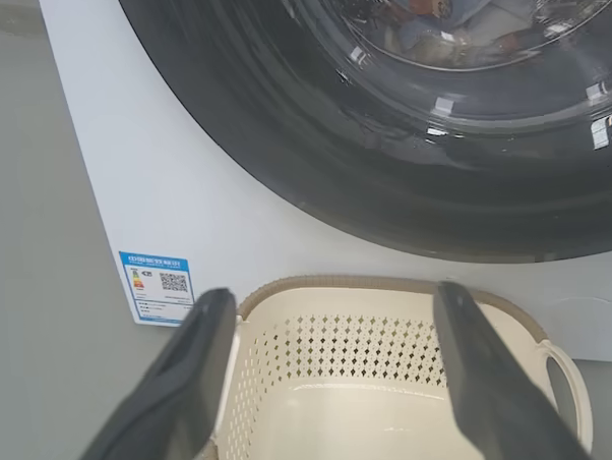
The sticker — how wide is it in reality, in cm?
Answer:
approx. 6.6 cm
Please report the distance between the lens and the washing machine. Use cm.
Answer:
approx. 35.6 cm
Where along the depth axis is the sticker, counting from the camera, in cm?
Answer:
approx. 48.3 cm
